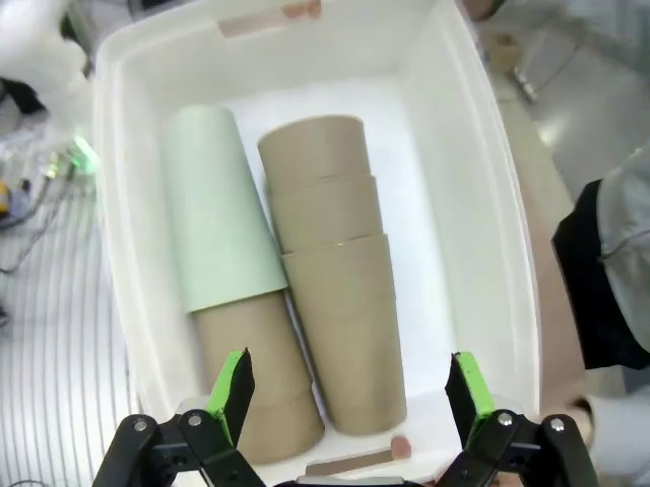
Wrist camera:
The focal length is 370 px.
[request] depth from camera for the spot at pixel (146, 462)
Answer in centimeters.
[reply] 8.1 cm.
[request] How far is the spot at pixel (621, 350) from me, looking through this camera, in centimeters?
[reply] 48.6 cm.
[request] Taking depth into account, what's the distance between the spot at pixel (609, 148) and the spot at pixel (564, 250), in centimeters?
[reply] 205.6 cm.
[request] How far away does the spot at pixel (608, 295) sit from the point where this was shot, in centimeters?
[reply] 49.5 cm.
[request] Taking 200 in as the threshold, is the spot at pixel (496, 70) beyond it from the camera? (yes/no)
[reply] No.
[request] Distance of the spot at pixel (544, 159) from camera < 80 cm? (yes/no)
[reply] No.
